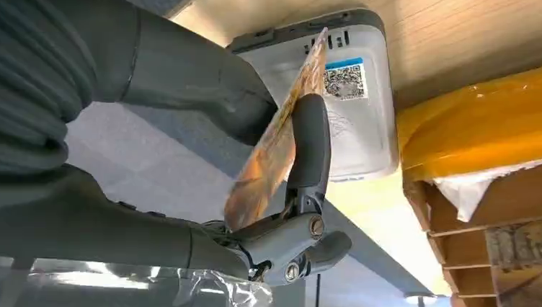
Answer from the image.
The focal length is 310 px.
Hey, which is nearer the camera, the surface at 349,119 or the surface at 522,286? the surface at 522,286
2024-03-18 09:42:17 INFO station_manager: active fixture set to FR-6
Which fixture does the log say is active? The log says the active fixture is FR-6.
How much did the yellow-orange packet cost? Can't tell from the photo.
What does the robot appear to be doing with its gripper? It seems to be holding a thin, card-like item near a grey device, perhaps to scan or place it.
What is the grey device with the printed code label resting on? It is resting on a light wooden surface.
